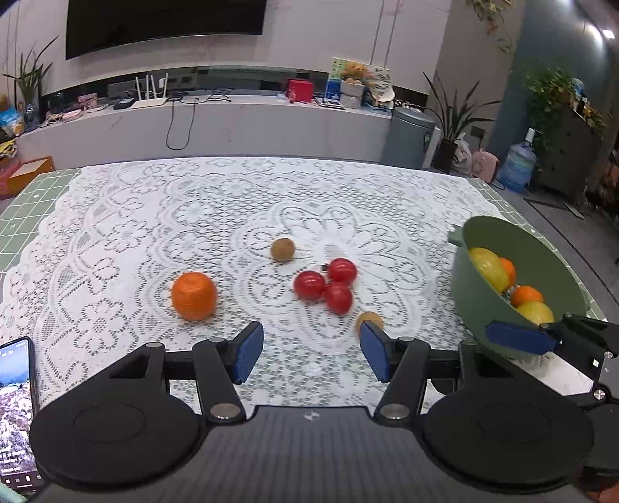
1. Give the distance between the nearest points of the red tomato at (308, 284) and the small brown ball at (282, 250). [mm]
38
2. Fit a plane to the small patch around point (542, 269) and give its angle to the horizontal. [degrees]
74
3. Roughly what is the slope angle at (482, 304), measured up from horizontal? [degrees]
77
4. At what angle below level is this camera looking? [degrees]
40
